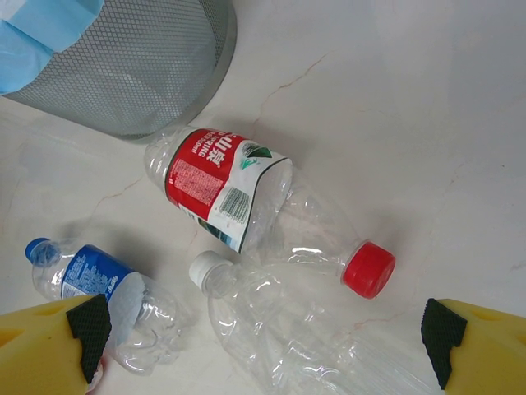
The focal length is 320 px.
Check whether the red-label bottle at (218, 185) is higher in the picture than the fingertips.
Yes.
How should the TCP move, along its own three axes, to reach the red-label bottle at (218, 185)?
Left 0.037 m; down 0.035 m; forward 0.166 m.
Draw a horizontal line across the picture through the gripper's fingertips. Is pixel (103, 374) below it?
Yes.
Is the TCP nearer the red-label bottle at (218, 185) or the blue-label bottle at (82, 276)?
The red-label bottle.
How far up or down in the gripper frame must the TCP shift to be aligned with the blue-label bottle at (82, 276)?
Down 0.135 m.
